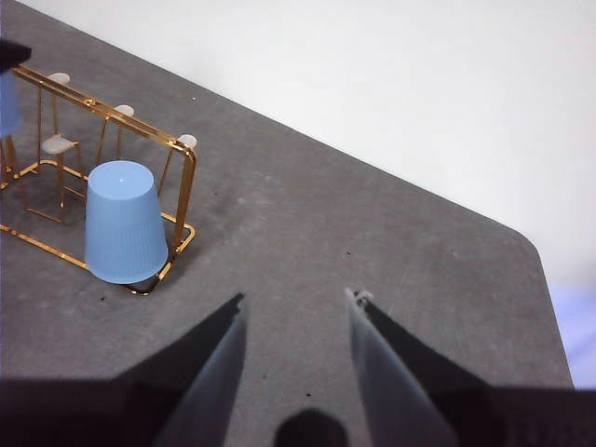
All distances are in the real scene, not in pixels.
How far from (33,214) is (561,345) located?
777 mm

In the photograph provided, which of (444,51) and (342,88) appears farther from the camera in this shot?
(342,88)

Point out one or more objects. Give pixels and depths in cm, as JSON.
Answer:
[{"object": "dark grey table", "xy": [391, 232], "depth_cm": 72.6}]

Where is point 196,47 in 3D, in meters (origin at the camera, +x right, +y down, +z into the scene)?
(-0.210, -0.334, 0.807)

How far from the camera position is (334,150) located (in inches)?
33.71

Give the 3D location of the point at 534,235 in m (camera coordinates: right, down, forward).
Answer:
(0.478, 0.027, 0.883)

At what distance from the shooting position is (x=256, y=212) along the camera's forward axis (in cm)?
64.0

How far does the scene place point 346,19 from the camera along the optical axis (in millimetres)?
709

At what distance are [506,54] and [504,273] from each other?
14.67 inches

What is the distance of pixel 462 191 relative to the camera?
0.859 m

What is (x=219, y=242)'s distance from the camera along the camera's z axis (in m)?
0.573

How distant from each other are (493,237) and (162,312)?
2.121 ft

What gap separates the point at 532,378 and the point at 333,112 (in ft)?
1.828

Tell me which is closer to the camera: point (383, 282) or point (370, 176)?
point (383, 282)

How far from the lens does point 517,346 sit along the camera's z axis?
2.077ft

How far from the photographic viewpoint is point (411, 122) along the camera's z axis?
79.4 cm

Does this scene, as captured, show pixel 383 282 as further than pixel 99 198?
Yes

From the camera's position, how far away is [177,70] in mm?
844
